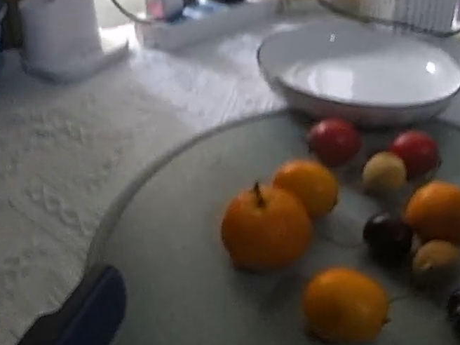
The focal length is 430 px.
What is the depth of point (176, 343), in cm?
17.5
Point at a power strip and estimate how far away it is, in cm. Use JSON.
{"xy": [188, 26], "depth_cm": 44.0}
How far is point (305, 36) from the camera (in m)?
0.41
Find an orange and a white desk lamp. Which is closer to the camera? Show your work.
Orange: pixel (344, 305), depth: about 16.7 cm
White desk lamp: pixel (62, 37), depth: about 38.4 cm
Depths: 16.7 < 38.4
Answer: orange
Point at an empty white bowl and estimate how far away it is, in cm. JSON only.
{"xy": [364, 83], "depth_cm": 37.4}
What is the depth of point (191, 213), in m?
0.24
